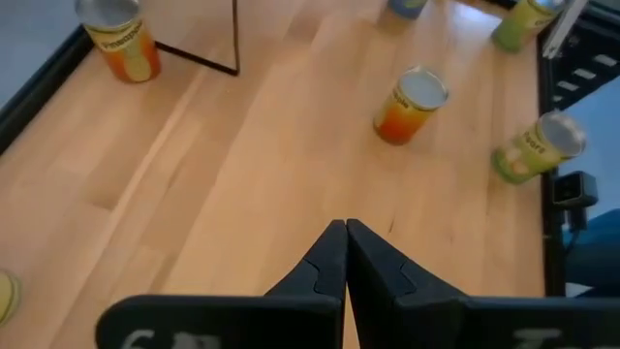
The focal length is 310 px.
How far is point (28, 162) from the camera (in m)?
0.370
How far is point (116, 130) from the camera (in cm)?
40.6
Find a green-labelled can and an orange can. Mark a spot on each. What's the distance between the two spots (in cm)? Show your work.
Green-labelled can: at (552, 142), depth: about 40.4 cm
Orange can: at (418, 96), depth: about 39.5 cm
Offset in the image plane: about 18.7 cm
Depth offset = 40.4 - 39.5 = 0.9 cm
Straight-line distance = sqrt(offset in the image plane^2 + depth offset^2) = sqrt(18.7^2 + 0.9^2) = 18.7 cm
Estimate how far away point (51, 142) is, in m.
0.384
